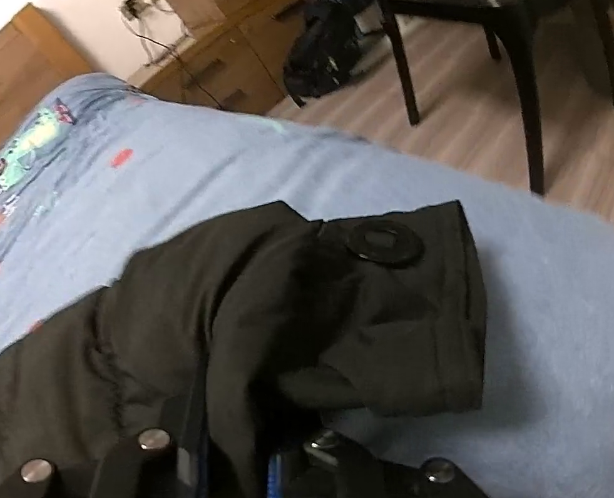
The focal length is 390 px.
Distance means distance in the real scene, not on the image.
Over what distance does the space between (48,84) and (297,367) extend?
5.501ft

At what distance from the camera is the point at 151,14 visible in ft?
4.58

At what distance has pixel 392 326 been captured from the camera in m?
0.12

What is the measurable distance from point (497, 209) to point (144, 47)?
67.90 inches

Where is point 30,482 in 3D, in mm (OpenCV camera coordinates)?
(-54, 48, 52)

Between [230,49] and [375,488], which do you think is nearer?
[375,488]

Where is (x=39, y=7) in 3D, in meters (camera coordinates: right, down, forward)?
(-1.052, -1.057, 1.081)

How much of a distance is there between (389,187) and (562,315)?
13.5 cm

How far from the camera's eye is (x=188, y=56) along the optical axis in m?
1.24

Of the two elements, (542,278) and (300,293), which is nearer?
(300,293)

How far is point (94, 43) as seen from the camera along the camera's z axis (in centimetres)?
130.0

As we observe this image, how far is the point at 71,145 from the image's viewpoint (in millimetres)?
828

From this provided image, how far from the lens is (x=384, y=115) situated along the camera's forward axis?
3.791 ft

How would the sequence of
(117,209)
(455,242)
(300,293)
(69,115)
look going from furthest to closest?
(69,115), (117,209), (455,242), (300,293)

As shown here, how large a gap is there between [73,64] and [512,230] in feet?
5.48

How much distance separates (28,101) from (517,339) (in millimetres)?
1727

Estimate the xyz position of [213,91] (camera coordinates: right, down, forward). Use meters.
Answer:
(-0.338, -0.607, 1.350)

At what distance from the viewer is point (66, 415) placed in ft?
0.50

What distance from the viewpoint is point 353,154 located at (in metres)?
0.28

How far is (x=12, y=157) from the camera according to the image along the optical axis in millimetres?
929

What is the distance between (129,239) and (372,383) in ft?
1.01

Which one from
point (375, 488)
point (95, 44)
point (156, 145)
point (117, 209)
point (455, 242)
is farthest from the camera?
point (95, 44)

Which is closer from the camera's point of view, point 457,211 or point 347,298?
point 347,298
